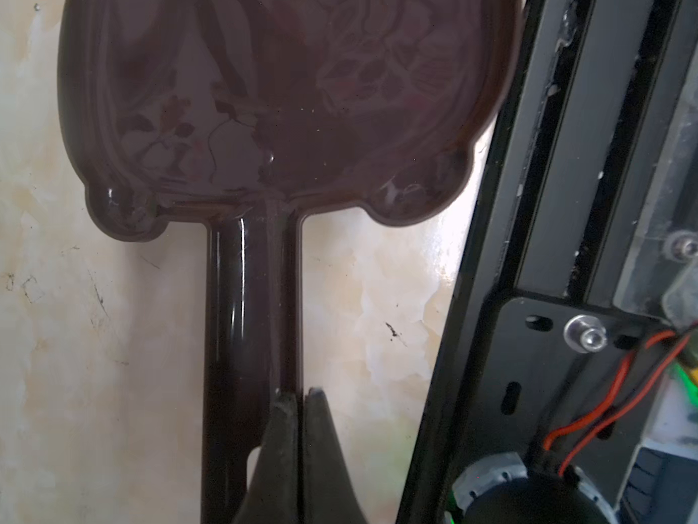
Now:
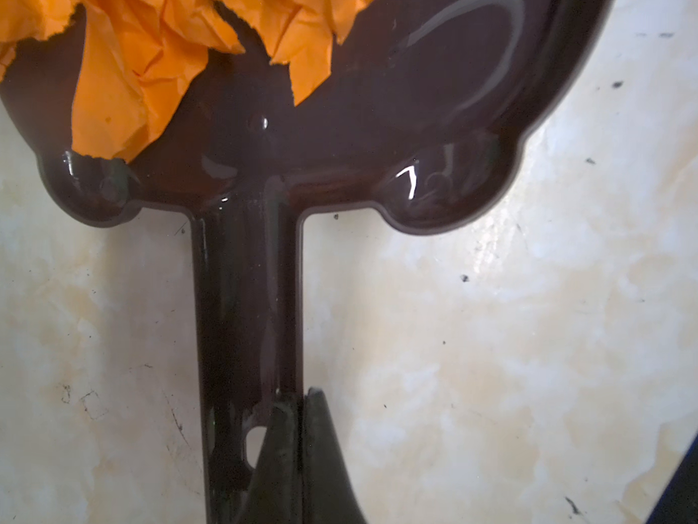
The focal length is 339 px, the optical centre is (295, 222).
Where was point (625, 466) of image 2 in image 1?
[421, 289]
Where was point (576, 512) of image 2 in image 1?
[394, 334]
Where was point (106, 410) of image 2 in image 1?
[42, 292]
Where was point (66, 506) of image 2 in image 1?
[6, 392]
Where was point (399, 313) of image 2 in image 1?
hidden
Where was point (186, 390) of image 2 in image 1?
[105, 266]
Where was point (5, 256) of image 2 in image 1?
out of view
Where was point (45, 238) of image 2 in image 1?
out of view
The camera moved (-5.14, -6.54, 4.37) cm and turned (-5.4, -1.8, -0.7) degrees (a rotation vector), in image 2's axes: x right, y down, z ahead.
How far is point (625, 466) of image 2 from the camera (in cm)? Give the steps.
Same point in image 1: (421, 289)
Lens distortion: small, but non-square pixels can throw off triangulation
Depth by eye ≈ 12.0 cm
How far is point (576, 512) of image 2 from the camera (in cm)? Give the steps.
Same point in image 1: (394, 334)
Lens distortion: small, but non-square pixels can throw off triangulation
Depth by eye ≈ 12.8 cm
